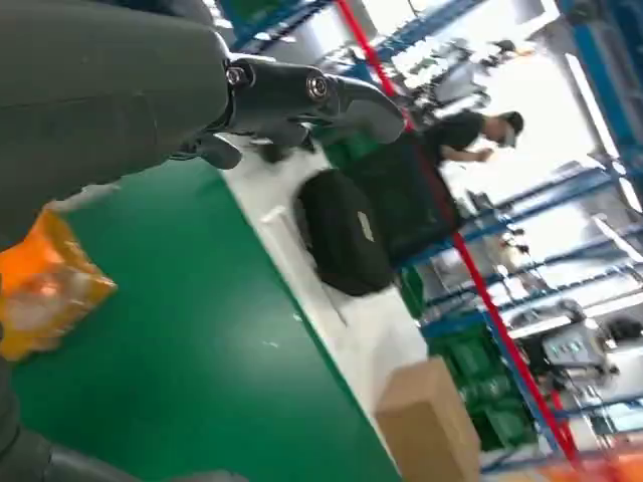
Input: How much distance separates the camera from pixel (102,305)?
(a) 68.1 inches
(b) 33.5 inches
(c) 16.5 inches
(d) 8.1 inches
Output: c
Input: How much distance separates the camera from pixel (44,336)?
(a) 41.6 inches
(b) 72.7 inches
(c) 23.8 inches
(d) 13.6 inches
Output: d
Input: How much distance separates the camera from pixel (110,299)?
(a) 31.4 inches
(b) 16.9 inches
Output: b
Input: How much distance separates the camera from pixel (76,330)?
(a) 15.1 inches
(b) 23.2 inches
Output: a
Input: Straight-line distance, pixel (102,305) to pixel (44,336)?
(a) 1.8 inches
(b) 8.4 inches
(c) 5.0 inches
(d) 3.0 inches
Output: d
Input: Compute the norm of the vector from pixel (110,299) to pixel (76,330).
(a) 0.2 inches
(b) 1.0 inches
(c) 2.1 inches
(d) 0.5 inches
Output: c
